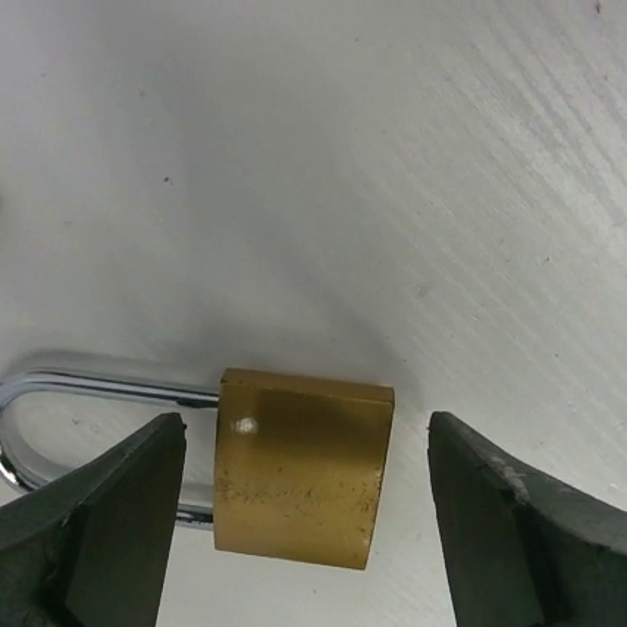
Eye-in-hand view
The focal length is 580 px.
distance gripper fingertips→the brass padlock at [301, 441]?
0.5 cm
